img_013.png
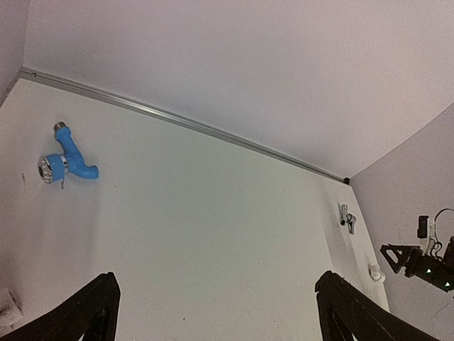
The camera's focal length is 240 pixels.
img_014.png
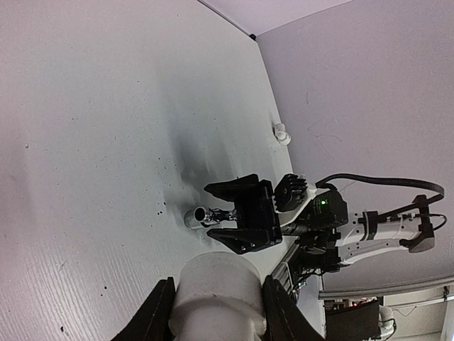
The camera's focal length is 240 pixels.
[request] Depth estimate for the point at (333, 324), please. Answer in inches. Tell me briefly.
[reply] Depth: 46.1 inches.
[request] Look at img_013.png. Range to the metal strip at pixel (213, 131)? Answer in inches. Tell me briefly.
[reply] Depth: 22.7 inches.
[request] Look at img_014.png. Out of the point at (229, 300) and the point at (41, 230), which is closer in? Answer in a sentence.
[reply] The point at (229, 300) is nearer.
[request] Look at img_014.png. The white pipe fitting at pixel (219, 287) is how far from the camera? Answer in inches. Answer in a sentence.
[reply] Its depth is about 3.0 inches.
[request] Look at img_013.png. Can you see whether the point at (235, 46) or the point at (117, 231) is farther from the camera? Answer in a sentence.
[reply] The point at (235, 46) is the more distant one.
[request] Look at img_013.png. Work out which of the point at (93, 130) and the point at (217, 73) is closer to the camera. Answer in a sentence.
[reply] The point at (93, 130) is in front.
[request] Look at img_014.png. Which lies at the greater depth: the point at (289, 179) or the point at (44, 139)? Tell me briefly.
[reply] the point at (289, 179)
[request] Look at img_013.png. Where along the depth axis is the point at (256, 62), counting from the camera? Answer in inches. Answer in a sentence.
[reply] The depth is 17.8 inches.
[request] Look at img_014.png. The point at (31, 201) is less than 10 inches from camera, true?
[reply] Yes
